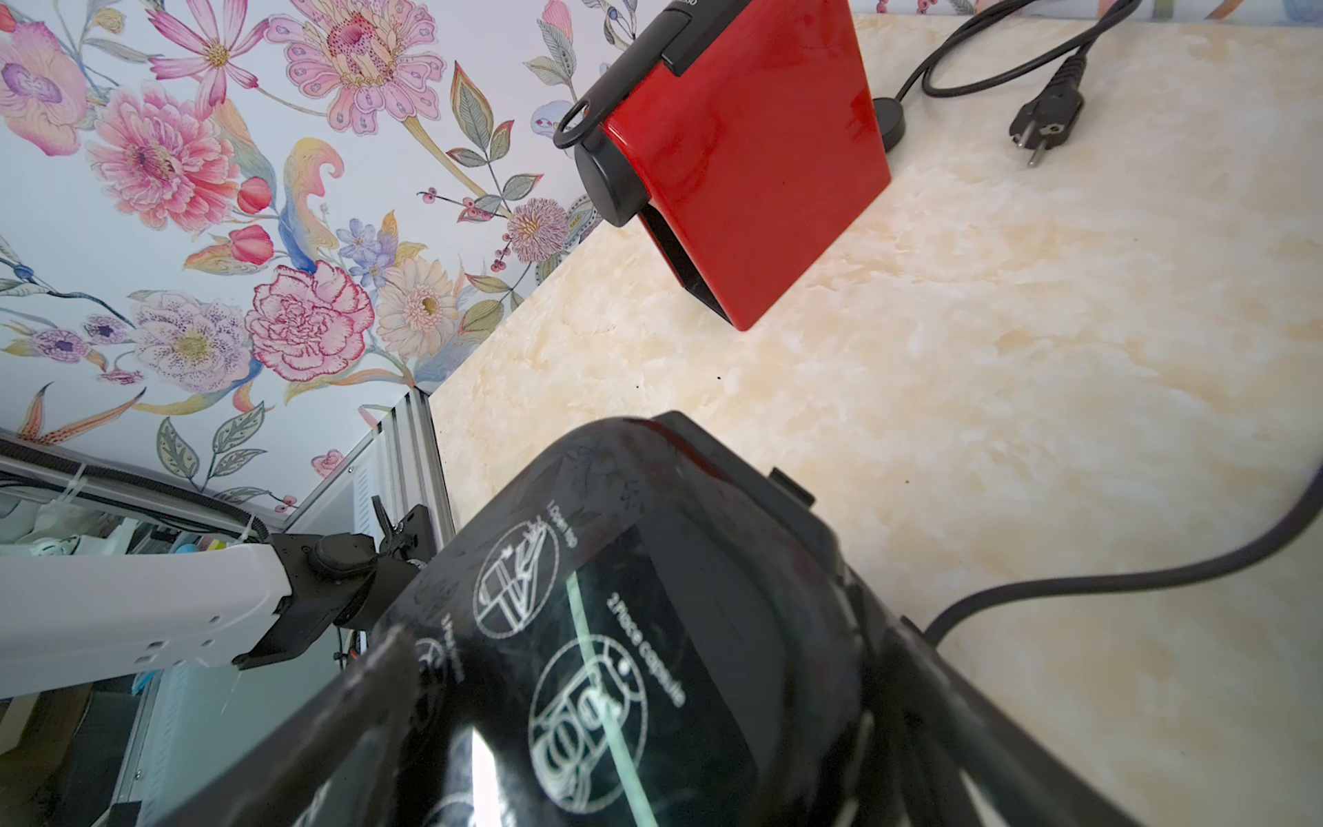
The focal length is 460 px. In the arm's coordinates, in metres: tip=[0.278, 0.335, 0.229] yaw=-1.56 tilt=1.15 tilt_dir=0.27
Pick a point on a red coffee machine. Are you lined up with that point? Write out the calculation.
Red coffee machine: pixel (752, 157)
Going straight down, the gripper lands at: (649, 660)
Gap right in the image ≈ 0.027 m
Gap up in the image ≈ 0.313 m
Image right, in the arm's axes = (cos(yaw), sin(yaw)) = (cos(-1.56), sin(-1.56)) = (0.011, -1.000)
Image up, in the arm's axes = (-sin(yaw), cos(yaw)) = (1.000, 0.011)
Move = gap right × image right + gap up × image up = 0.027 × (0.011, -1.000) + 0.313 × (1.000, 0.011) = (0.313, -0.024) m
Goal = tip + move = (0.278, 0.335) + (0.313, -0.024) = (0.591, 0.311) m
Length of the move = √(0.313² + (-0.024)²) = 0.314 m
Lined up (within 0.02 m)? 0.314 ≥ 0.02, so no
